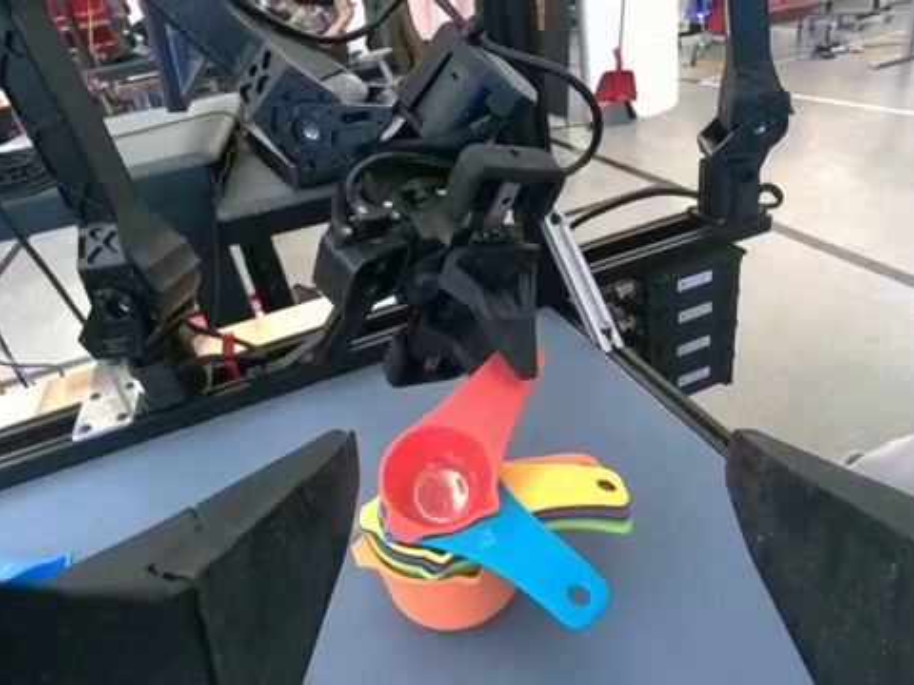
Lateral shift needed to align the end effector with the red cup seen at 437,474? 1.5 inches left
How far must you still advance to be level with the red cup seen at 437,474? approx. 7.1 inches
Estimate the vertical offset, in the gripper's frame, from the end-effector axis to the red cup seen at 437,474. 4.5 inches down
